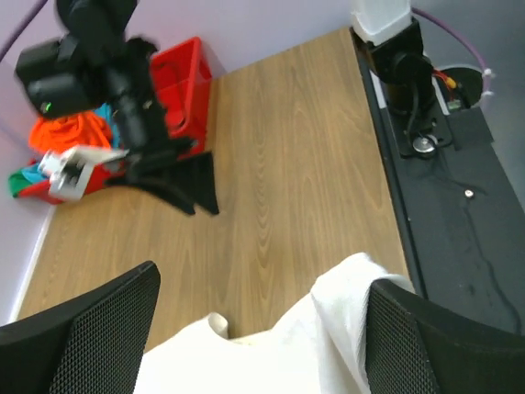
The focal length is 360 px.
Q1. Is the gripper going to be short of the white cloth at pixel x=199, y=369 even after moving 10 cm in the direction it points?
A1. no

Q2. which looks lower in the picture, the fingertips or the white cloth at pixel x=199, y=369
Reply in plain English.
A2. The white cloth at pixel x=199, y=369 is lower in the picture.

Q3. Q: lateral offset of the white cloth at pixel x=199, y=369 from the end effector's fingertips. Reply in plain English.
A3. The left-right offset of the white cloth at pixel x=199, y=369 with respect to the end effector is 7.8 cm left.

